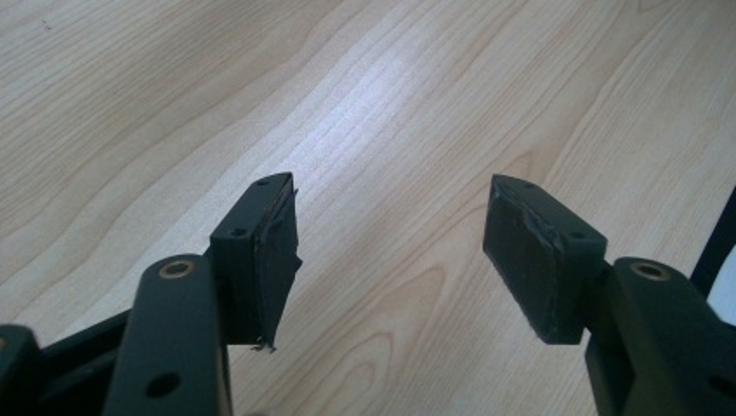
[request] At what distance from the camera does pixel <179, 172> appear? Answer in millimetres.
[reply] 163 mm
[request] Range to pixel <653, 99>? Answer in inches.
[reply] 8.5 in
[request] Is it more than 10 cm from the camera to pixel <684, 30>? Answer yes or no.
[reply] yes
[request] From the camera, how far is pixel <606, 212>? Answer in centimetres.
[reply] 18.9 cm
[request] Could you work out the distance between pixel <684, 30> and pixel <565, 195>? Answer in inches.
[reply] 6.1 in
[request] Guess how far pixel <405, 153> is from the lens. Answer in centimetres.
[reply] 18.2 cm
